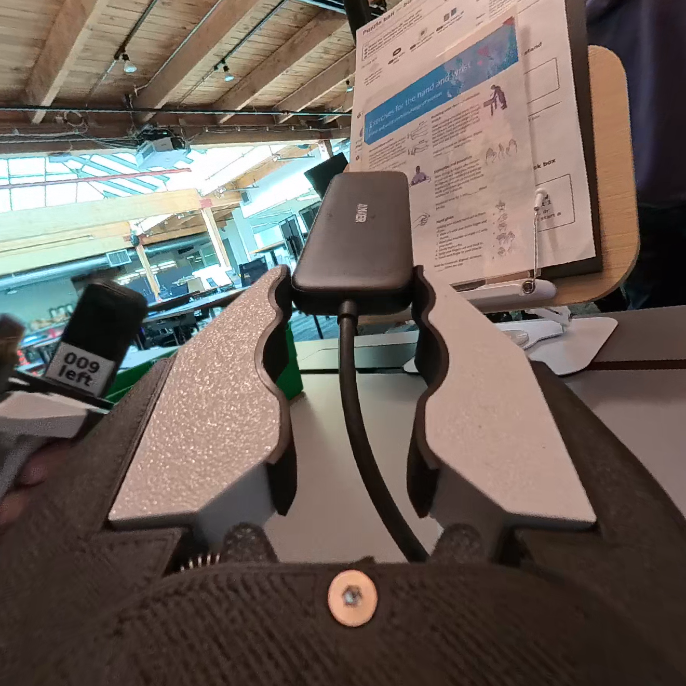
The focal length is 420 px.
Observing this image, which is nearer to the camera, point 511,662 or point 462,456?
point 511,662

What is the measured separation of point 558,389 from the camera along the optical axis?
0.276ft

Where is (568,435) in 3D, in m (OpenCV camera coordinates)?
(0.040, 0.016, 0.075)

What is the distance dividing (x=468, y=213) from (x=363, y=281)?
0.33 m

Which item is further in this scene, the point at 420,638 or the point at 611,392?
the point at 611,392

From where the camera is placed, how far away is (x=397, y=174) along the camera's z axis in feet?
0.61

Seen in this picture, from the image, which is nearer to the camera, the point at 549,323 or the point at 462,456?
the point at 462,456

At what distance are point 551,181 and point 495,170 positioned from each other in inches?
2.31

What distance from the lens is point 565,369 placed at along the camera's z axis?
408mm

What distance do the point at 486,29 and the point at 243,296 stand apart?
47.9 centimetres

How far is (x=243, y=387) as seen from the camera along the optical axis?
0.09 meters

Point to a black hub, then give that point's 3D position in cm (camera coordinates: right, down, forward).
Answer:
(353,234), at (0.4, -4.0, 14.8)

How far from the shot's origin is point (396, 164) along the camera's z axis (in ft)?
1.61

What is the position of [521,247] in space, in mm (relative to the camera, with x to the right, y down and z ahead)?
(163, -88, 367)

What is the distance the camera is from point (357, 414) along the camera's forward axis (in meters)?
0.11

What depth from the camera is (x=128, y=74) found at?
4642mm

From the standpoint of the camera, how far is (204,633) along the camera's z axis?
0.05 metres

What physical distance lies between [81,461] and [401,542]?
2.82 inches
